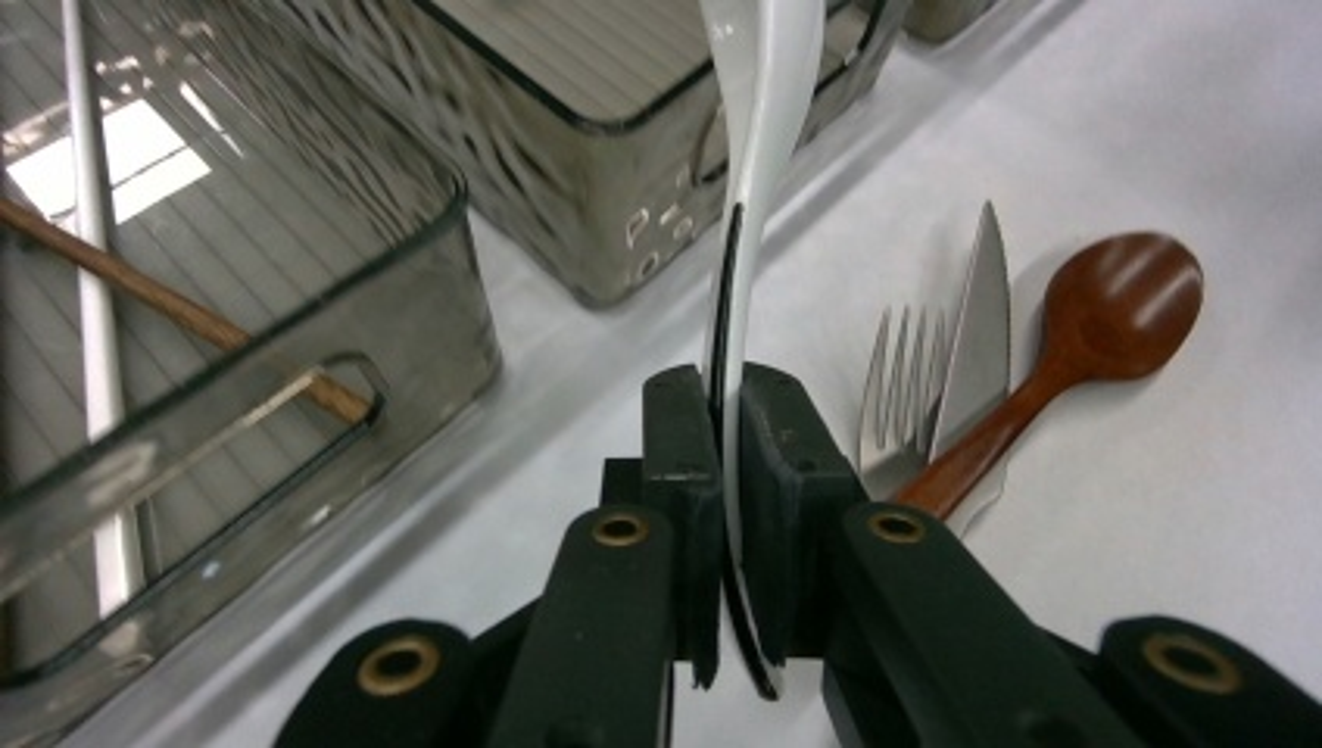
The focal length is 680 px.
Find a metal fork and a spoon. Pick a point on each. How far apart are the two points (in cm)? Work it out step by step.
Metal fork: at (905, 372), depth ≈ 20.6 cm
Spoon: at (1127, 288), depth ≈ 19.9 cm
Offset across the image ≈ 6.8 cm
Depth offset = 20.6 − 19.9 = 0.7 cm
Total distance = √(offset across the image² + depth offset²) = √(6.8² + 0.7²) = 6.8 cm
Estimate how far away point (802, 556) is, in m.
0.070
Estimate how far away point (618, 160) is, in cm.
14.5
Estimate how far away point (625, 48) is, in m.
0.253
